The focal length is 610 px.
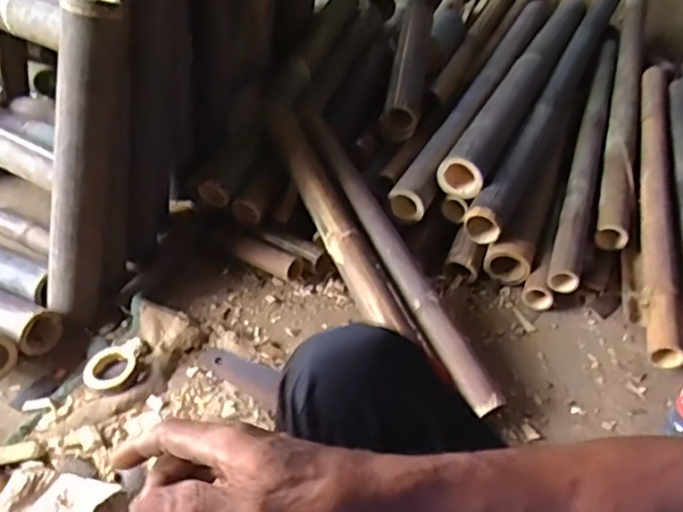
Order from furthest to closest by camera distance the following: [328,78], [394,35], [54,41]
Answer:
[328,78]
[394,35]
[54,41]

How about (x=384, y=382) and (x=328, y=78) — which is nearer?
(x=384, y=382)

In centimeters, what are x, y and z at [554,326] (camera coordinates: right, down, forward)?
(33.6, 11.2, 93.6)

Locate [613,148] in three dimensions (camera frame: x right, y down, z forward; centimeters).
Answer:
(49.7, -19.6, 108.7)

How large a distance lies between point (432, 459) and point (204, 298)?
0.740 m

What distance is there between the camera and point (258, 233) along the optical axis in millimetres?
1099

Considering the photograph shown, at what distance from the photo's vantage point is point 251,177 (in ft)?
3.592

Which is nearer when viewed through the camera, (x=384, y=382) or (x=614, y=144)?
(x=384, y=382)

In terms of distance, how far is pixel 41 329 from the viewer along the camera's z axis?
95.4 cm

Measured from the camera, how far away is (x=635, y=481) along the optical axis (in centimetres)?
35.7

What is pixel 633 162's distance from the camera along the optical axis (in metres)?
0.955

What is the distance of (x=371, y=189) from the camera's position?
3.435ft

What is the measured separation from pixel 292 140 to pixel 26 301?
484 millimetres

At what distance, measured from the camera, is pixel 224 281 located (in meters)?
1.071

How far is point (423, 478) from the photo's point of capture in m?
0.344

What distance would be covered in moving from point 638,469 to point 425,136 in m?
0.870

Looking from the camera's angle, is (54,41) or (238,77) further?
(238,77)

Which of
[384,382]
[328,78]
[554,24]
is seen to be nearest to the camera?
[384,382]

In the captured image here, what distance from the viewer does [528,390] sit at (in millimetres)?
863

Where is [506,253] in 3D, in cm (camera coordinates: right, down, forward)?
(26.6, -0.3, 96.2)

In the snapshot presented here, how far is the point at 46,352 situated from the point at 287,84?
71.5cm

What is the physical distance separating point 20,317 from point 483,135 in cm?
81.0

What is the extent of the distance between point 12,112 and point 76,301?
365 mm
